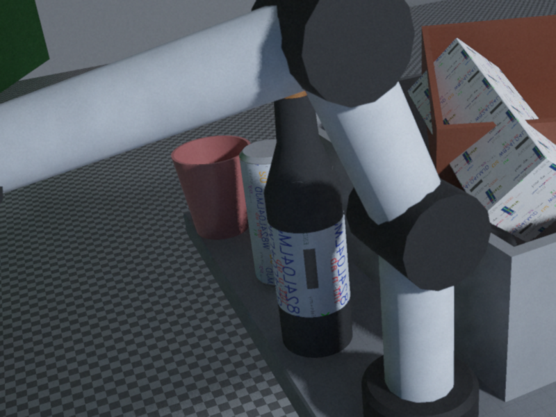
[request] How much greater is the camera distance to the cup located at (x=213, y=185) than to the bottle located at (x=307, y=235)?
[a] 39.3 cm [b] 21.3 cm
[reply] b
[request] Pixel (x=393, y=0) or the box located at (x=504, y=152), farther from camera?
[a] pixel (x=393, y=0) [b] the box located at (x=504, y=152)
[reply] b
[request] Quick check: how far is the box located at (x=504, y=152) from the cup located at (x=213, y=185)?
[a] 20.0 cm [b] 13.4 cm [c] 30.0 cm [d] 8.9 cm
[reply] c
